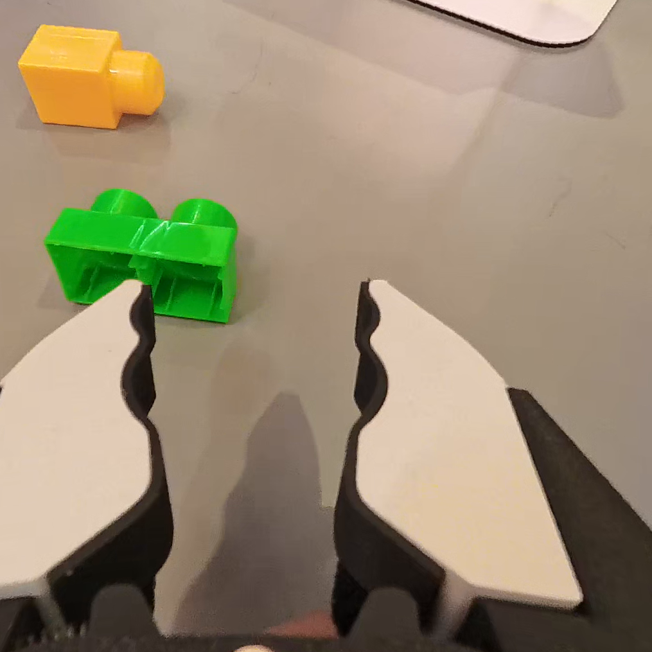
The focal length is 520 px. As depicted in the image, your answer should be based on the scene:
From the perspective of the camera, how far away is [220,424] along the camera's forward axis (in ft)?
0.569

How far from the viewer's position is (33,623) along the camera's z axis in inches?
2.23

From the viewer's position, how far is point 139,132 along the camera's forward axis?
0.241 metres

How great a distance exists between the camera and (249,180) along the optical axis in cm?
23.3

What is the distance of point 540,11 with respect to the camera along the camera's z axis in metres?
0.320

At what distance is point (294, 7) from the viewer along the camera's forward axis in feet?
1.009

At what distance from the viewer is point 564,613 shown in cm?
6.4

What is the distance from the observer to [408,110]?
0.882 feet
